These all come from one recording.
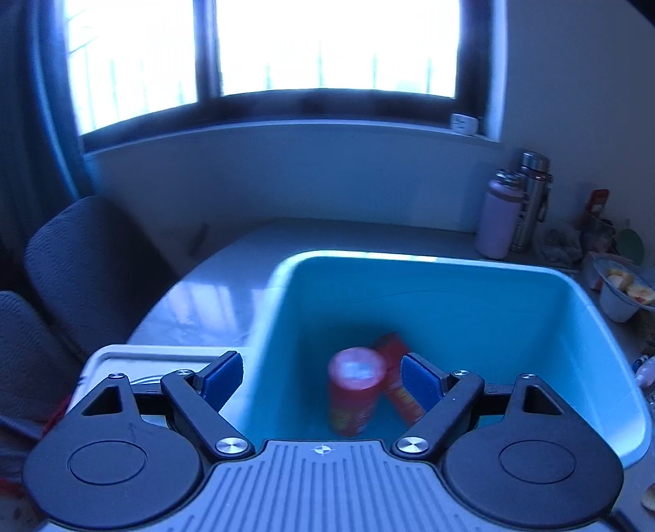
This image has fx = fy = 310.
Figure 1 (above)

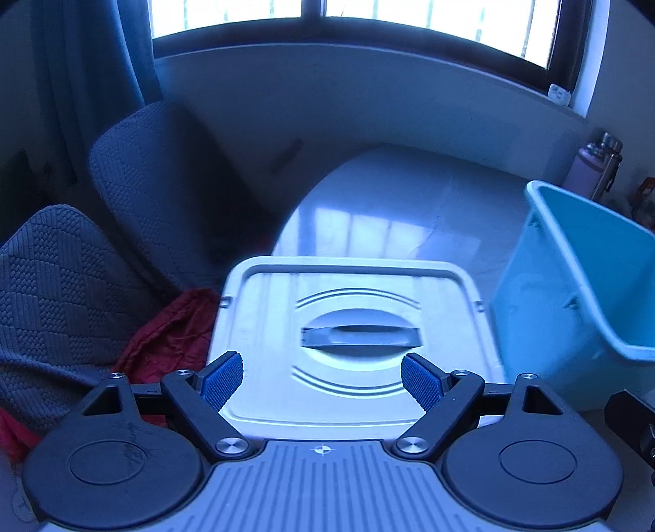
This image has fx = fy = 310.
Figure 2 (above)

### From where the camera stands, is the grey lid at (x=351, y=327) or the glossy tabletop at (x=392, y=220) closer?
The grey lid is closer.

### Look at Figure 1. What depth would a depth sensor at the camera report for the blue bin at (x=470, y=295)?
It's roughly 300 mm from the lens.

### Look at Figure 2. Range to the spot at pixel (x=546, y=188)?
It's 274 mm away.

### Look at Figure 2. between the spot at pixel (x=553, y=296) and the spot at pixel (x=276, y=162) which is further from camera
My answer is the spot at pixel (x=276, y=162).

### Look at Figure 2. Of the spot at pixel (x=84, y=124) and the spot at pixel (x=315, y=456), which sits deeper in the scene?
The farther one is the spot at pixel (x=84, y=124).

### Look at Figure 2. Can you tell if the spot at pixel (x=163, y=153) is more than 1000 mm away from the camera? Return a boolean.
false

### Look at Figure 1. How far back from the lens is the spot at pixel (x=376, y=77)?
It's 680 mm away.

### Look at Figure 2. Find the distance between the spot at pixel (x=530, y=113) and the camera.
543 mm from the camera.

